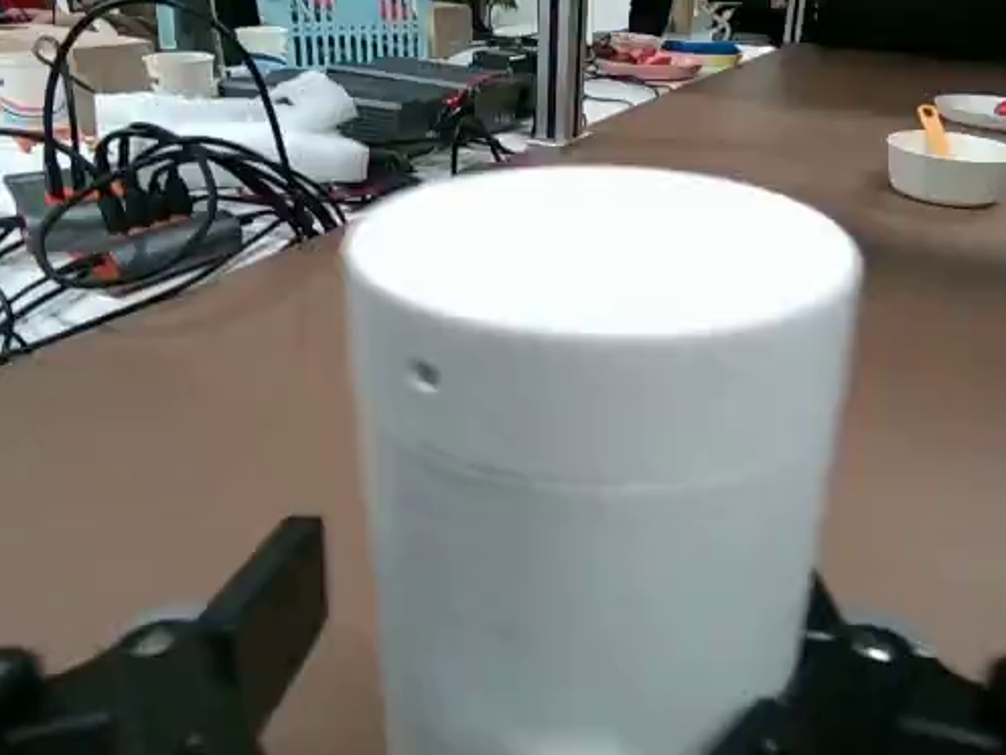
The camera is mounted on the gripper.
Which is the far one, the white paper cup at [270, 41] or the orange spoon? The white paper cup
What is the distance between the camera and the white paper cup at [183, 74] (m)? 0.815m
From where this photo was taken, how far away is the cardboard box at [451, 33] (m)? 1.472m
